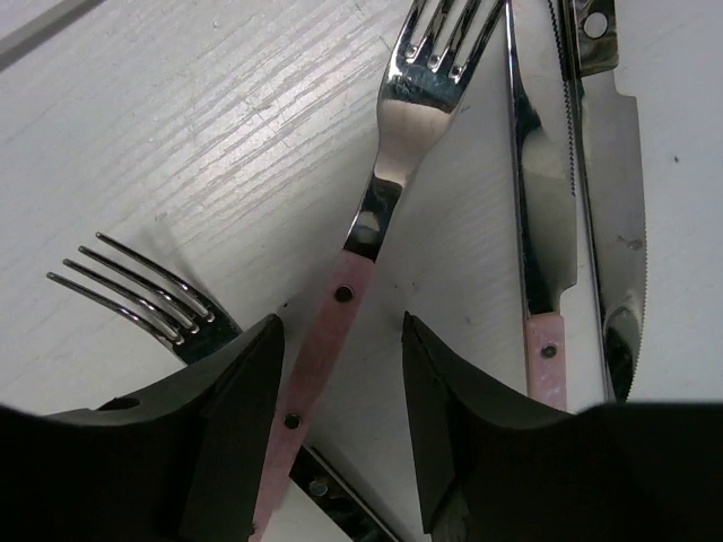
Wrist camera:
Of the spot at (x=686, y=369) and the spot at (x=218, y=81), the one nearer the lens is the spot at (x=218, y=81).
The estimated depth of the spot at (x=625, y=69) from the camera is 12.8cm.
From the viewpoint of this photo, the spot at (x=90, y=247) is 14.1cm away.
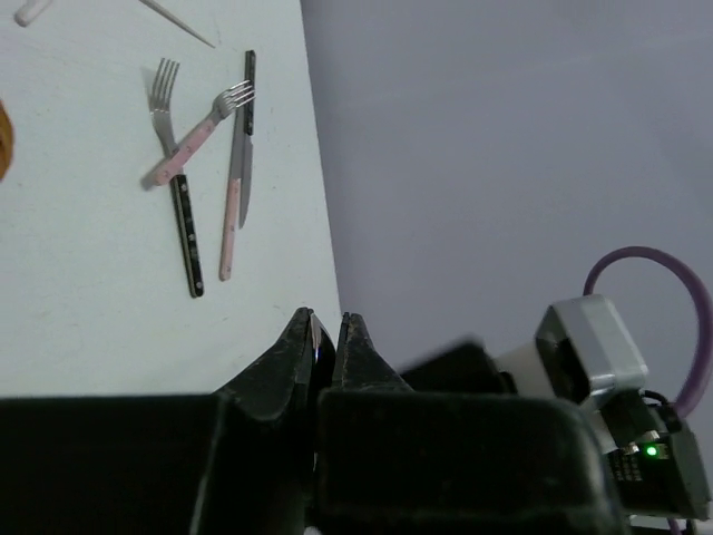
Of the spot at (x=152, y=223) and the spot at (x=375, y=123), the one nearer the lens is the spot at (x=152, y=223).
The estimated depth of the spot at (x=52, y=163) from the camera is 29.2cm.
From the viewpoint of this photo, the spot at (x=165, y=47) is 40.6cm away.
